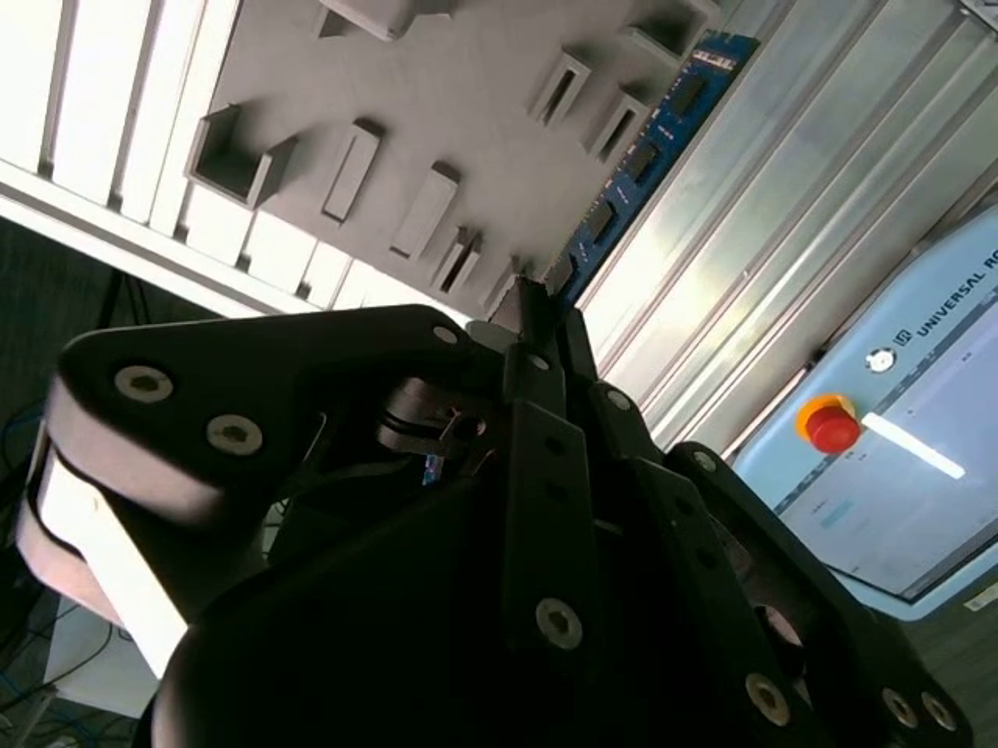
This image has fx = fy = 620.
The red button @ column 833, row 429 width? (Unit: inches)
Approximately 1 inch.

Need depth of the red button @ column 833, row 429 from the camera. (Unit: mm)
Approximately 374 millimetres.

